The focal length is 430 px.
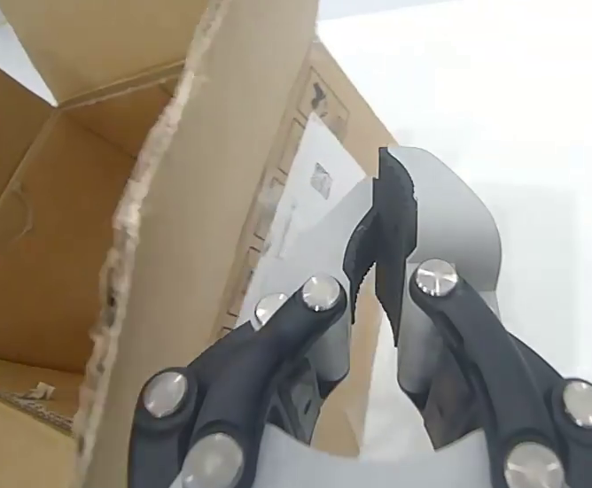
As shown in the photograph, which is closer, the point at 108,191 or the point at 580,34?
the point at 580,34

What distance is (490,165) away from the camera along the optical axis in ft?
1.026

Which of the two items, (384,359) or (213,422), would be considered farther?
(384,359)

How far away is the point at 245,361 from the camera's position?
0.078 metres

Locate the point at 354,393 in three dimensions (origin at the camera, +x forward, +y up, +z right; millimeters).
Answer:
(301, -101, 38)

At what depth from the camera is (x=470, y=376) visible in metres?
0.073

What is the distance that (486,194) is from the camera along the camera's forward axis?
12.07 inches

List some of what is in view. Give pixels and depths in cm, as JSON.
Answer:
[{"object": "white shipping label", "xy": [311, 172], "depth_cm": 24.7}]

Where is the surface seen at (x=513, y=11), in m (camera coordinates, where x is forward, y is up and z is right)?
(0.350, 0.222, 0.203)

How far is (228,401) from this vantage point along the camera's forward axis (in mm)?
72

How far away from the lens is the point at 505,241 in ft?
0.935

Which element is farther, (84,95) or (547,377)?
(84,95)

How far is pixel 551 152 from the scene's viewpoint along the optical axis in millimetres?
284

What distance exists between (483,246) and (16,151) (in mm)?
443

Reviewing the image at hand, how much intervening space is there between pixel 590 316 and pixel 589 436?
0.722ft

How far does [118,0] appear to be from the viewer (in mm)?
313

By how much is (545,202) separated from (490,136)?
77 millimetres
